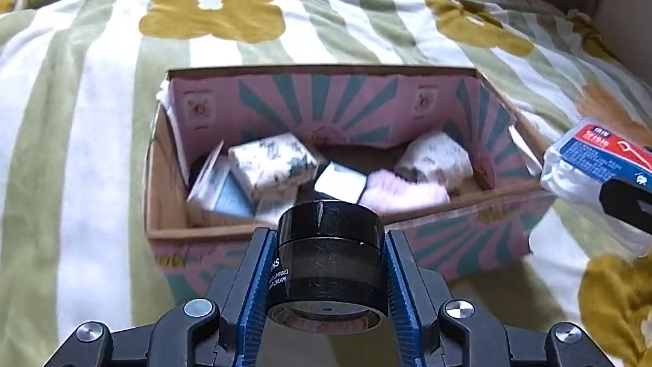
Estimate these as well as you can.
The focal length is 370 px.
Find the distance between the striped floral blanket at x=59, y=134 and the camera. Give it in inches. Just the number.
11.9
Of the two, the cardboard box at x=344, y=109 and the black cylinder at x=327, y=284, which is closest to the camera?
black cylinder
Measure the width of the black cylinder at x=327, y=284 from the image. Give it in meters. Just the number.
0.032
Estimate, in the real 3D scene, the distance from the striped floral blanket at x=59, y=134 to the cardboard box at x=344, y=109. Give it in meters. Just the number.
0.293
